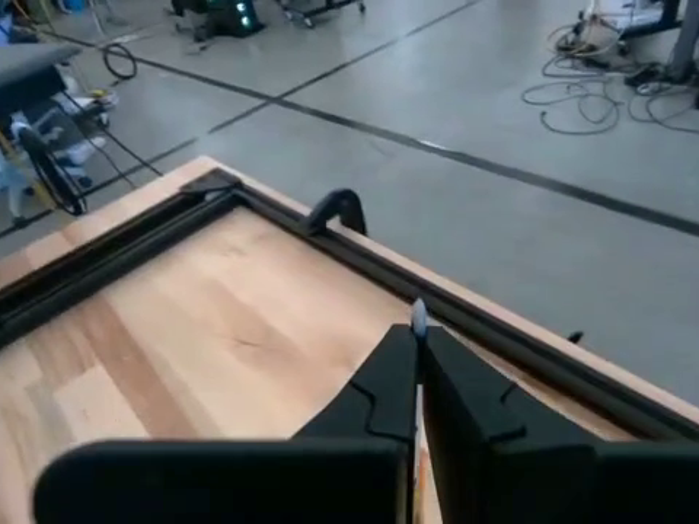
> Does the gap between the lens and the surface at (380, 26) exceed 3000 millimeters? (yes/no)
Yes.
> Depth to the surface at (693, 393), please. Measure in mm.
1165
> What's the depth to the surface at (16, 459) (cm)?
38.2
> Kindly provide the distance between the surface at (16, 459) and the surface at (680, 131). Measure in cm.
254.6
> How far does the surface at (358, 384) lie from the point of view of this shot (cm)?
7.5
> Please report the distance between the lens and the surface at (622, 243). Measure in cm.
160.4
